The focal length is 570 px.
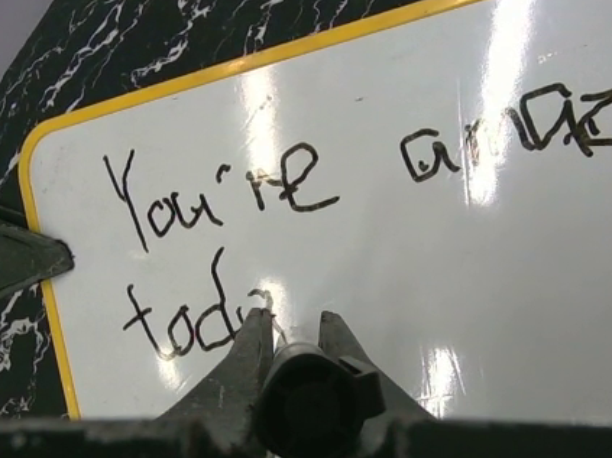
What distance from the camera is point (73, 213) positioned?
266mm

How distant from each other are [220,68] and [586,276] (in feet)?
0.518

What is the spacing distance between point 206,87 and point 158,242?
0.070m

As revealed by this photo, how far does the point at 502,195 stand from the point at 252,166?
97mm

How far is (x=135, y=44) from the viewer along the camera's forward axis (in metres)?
0.586

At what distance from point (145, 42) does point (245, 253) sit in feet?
1.377

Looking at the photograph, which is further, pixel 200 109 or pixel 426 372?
pixel 200 109

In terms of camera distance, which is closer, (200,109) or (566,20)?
(566,20)

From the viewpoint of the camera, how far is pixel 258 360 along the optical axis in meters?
0.107

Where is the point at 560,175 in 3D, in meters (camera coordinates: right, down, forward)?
(0.085, -0.018, 0.190)

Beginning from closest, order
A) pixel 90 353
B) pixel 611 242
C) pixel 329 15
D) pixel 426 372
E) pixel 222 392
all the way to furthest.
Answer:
pixel 222 392, pixel 611 242, pixel 426 372, pixel 90 353, pixel 329 15

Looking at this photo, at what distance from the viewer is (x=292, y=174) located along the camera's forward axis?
0.739 ft

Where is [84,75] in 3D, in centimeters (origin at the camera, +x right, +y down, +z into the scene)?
(-22.9, -15.8, 59.3)

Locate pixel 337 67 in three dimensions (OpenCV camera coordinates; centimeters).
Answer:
(1.2, -6.0, 21.5)

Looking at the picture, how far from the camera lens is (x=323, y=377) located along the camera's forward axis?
0.261 feet

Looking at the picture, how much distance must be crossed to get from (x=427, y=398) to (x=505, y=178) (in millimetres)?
86

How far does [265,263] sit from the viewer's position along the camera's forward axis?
0.760 ft

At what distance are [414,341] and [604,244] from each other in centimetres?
7.3

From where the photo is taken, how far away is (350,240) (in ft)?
0.715

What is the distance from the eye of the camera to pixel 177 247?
0.247 metres

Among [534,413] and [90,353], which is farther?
[90,353]

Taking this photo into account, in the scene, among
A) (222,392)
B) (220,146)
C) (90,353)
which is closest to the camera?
(222,392)

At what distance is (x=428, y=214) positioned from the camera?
0.207 metres
